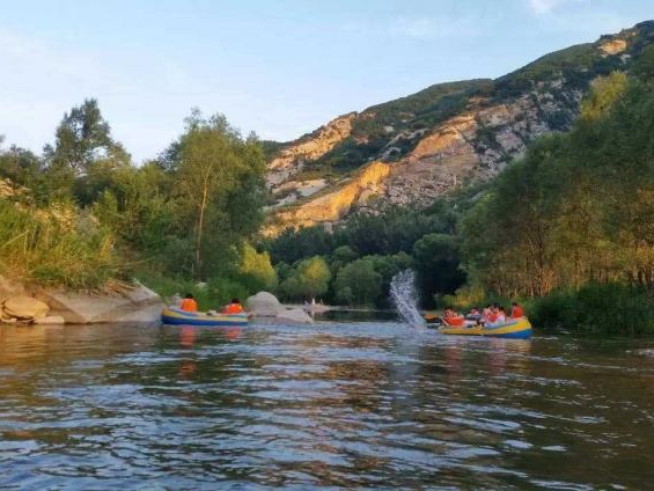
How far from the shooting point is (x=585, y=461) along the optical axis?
667cm

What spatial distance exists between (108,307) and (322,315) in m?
34.4

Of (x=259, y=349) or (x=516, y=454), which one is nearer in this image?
(x=516, y=454)

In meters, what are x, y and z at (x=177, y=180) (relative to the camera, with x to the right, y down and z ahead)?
(-11.35, -4.98, 51.28)

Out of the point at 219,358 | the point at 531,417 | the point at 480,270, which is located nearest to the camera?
the point at 531,417

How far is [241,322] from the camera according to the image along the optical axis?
100 ft

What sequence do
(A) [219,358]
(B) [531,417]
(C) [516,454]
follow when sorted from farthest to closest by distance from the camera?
(A) [219,358]
(B) [531,417]
(C) [516,454]

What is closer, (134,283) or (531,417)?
(531,417)

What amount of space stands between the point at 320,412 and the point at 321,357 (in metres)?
8.15

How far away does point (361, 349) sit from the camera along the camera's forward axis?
20.3 m

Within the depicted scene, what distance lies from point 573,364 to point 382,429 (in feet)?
33.3

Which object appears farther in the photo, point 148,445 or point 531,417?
point 531,417

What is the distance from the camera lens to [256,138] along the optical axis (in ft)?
173

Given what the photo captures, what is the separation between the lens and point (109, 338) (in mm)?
20720

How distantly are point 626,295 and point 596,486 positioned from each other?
96.7 ft

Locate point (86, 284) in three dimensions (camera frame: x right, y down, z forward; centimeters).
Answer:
(-1023, 165, 2877)

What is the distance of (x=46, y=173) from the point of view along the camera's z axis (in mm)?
44180

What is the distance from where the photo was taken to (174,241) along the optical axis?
47.7m

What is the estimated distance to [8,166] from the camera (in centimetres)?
3788

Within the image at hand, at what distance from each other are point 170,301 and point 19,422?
30.0 m

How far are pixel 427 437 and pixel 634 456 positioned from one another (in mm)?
2203

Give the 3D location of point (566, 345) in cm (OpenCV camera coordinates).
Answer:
(839, 351, 2309)

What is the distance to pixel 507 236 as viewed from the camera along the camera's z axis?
5717 cm
